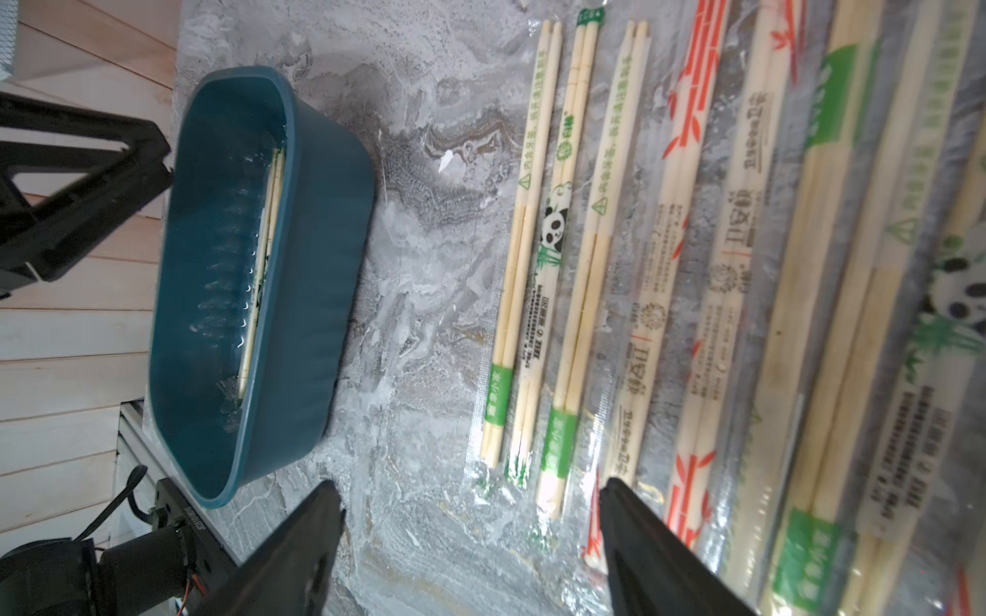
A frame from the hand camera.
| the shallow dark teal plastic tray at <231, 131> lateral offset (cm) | left: 18.5 |
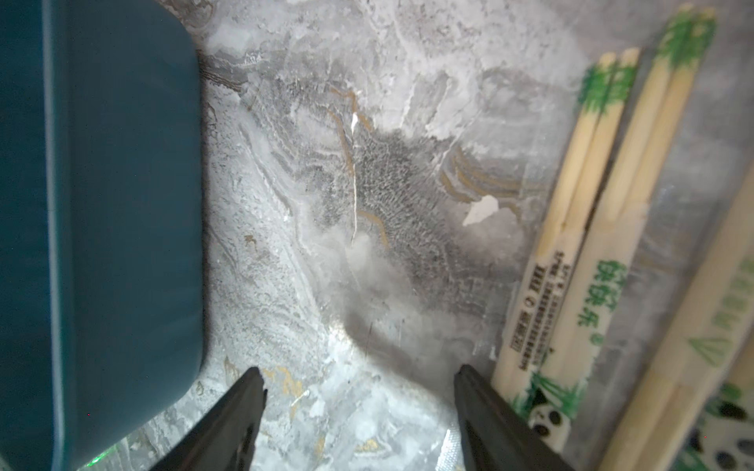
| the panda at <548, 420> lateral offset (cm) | right: 5.7 |
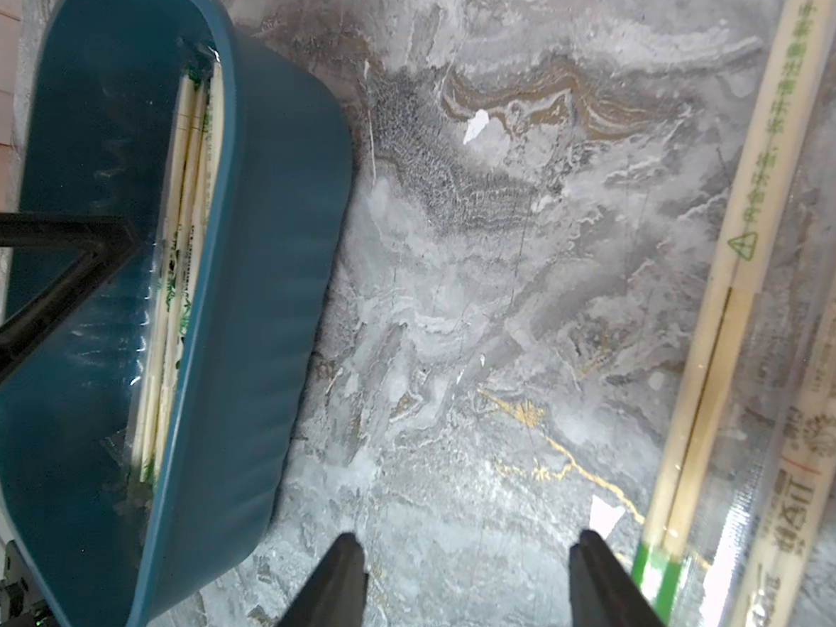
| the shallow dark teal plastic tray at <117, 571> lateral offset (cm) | left: 16.4 |
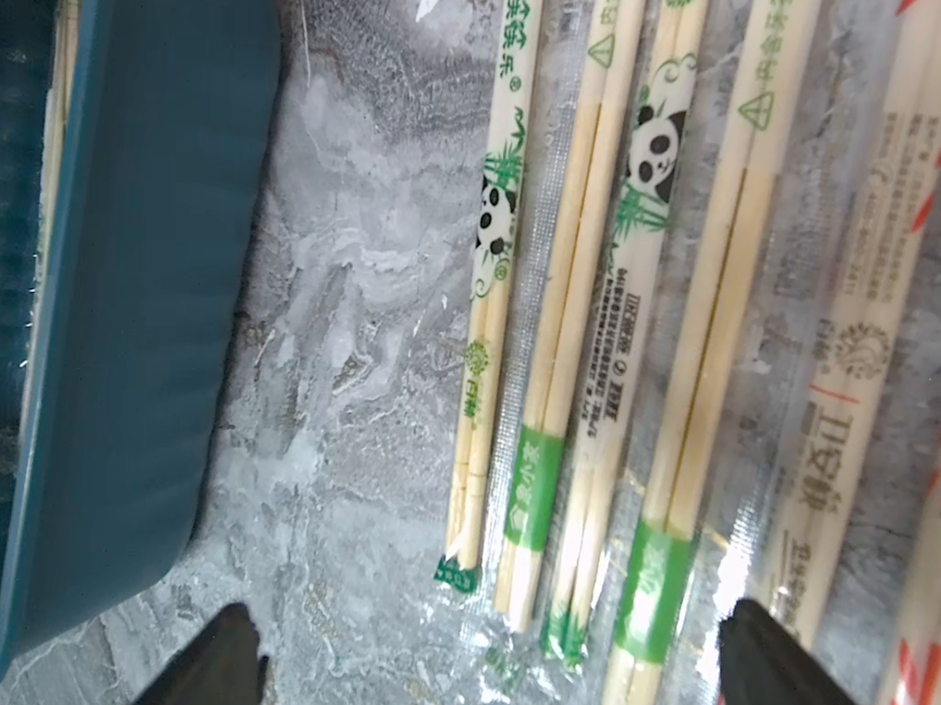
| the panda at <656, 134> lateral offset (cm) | right: 3.3 |
